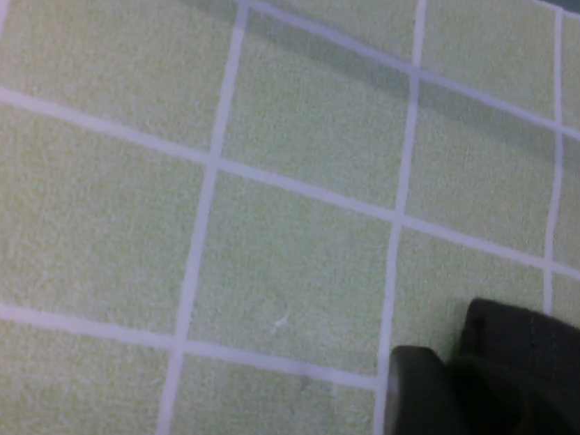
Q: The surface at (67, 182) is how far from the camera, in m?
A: 0.122 meters
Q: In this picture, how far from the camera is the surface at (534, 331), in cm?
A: 15.2 centimeters
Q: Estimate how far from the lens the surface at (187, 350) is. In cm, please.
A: 12.4 centimeters
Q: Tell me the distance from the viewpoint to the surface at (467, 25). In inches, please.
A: 6.9 inches
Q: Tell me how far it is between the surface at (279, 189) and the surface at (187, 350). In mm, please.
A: 41 millimeters
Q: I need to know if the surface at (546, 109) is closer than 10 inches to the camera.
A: yes
